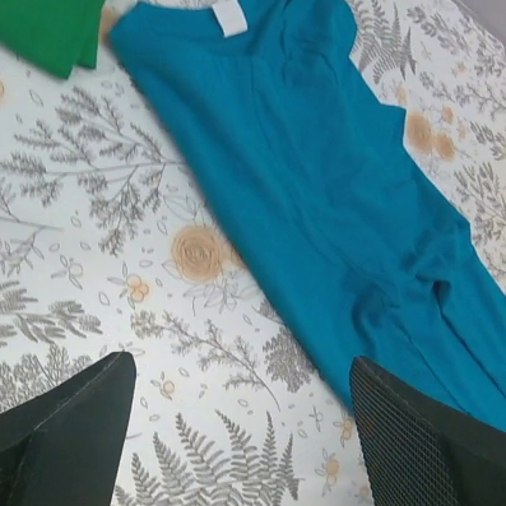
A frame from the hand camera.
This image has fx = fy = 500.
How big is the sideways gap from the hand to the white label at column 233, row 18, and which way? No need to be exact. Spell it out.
Left: seven millimetres
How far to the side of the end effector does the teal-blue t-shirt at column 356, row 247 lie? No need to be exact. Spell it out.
Right: ninety-five millimetres
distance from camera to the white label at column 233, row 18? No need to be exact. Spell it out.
Three hundred seventy-five millimetres
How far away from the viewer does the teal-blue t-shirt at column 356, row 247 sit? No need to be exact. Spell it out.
Four hundred nineteen millimetres
